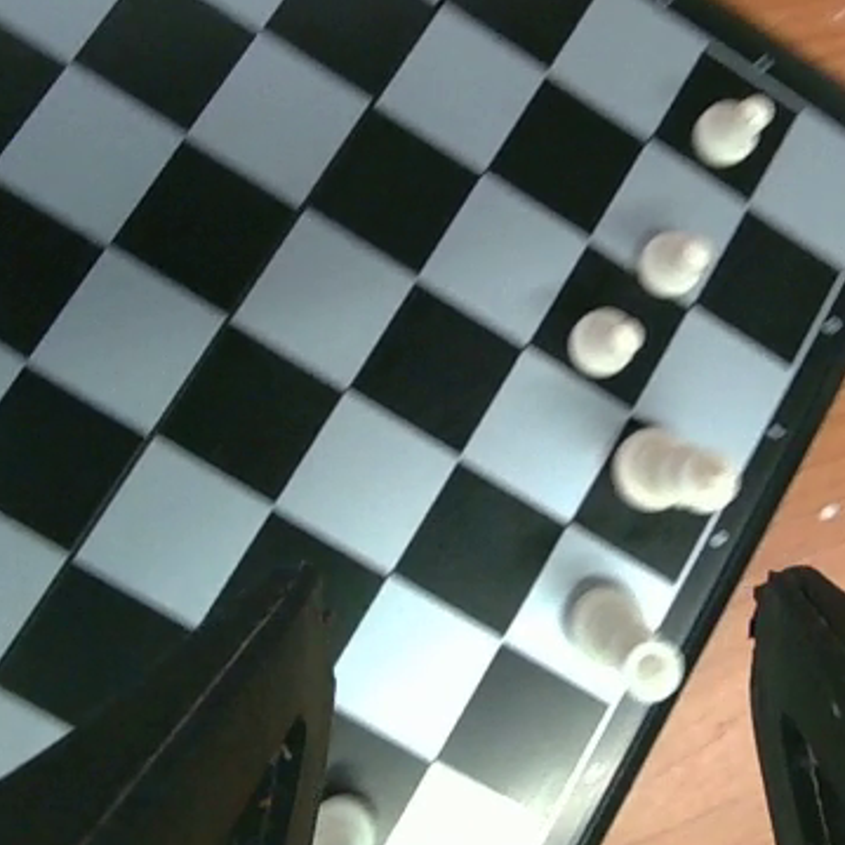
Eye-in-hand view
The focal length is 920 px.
What's the distance from the claw tips to the pawn at [730, 132]?
[a] 3.4 cm
[b] 1.6 cm
[c] 7.5 cm
[d] 16.3 cm
=> d
